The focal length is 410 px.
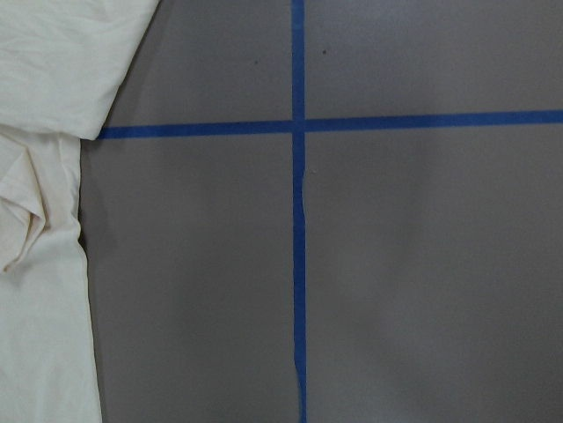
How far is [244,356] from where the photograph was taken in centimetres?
33.6

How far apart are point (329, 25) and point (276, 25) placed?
0.136 ft

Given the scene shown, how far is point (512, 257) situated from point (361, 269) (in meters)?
0.114

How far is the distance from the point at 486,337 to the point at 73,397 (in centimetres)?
34.8

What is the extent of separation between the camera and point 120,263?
344 mm

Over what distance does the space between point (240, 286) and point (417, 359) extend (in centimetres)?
15.2

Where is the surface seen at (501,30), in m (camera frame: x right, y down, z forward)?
(0.164, -0.134, 0.303)

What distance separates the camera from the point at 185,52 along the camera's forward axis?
12.99 inches

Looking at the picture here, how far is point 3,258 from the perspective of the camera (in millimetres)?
336

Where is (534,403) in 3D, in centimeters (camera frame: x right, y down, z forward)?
(19.5, 14.9, 31.4)

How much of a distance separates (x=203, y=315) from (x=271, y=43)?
0.744ft

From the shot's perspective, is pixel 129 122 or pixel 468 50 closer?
pixel 468 50

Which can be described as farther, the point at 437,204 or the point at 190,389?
the point at 190,389

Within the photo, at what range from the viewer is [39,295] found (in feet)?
1.149

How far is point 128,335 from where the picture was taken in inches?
13.63

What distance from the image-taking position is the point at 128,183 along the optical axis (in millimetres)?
340

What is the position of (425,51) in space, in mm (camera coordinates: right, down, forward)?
(109, -121, 310)

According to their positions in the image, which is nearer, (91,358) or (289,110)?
(289,110)

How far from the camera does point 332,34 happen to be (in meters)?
0.317

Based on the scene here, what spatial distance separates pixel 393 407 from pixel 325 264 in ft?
0.416

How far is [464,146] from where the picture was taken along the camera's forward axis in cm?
31.0
